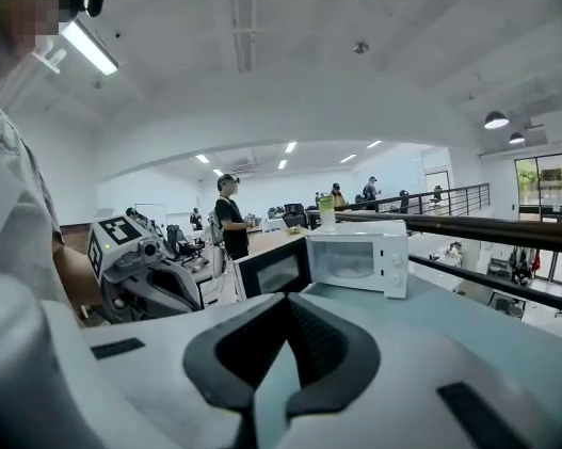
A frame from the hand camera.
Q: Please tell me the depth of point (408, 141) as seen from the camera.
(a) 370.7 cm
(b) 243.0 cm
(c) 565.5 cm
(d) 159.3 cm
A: b
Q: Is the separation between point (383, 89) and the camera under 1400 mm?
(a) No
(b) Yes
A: a
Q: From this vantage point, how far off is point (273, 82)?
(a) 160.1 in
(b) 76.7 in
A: b
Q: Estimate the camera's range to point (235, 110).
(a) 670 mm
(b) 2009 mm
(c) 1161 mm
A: b
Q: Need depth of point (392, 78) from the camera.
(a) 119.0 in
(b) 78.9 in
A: b
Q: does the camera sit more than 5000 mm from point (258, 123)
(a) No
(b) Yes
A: a
